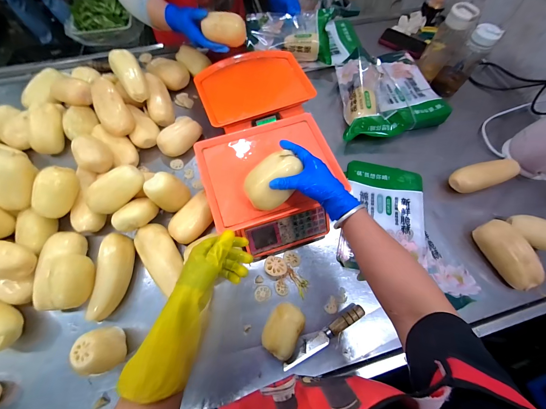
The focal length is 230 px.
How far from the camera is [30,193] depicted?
1.632 ft

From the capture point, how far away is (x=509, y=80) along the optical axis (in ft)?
2.28

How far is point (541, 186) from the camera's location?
0.60m

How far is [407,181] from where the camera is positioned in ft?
2.02

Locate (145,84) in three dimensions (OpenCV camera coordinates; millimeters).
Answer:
(-357, -336, 648)

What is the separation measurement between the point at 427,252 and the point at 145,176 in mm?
689

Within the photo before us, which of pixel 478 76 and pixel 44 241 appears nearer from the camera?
pixel 44 241

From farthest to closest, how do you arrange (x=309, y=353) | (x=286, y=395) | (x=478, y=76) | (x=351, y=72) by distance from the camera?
(x=478, y=76) → (x=351, y=72) → (x=309, y=353) → (x=286, y=395)

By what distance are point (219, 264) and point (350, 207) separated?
0.22m

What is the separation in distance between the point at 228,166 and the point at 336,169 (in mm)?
244

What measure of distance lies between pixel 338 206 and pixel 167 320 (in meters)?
0.30

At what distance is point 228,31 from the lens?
0.56 m

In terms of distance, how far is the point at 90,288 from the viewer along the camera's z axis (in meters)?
0.47

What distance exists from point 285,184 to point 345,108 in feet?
1.33

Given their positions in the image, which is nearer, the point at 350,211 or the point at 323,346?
the point at 350,211

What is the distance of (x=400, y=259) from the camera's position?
317 mm

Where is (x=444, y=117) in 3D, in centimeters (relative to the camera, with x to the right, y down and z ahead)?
(49.0, -24.9, 66.4)

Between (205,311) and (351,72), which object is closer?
(205,311)

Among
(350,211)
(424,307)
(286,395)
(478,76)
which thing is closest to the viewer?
(286,395)

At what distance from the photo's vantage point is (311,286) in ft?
1.78

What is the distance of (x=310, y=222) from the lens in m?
0.53

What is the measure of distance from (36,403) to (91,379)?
9.9cm

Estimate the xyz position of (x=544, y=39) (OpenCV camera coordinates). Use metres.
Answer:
(0.746, -0.454, 0.639)
